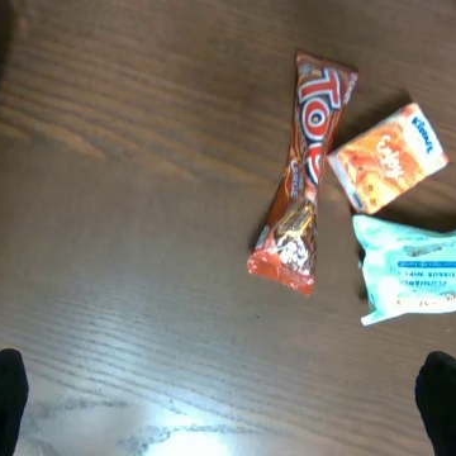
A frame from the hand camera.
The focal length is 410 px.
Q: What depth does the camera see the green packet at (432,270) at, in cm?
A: 28.7cm
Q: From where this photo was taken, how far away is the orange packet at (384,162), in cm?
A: 29.7cm
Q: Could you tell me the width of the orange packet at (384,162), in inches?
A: 2.0in
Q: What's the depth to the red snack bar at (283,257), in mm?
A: 300mm
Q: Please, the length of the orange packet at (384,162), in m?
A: 0.077m
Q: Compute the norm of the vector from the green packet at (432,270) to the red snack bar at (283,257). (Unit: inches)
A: 4.1in
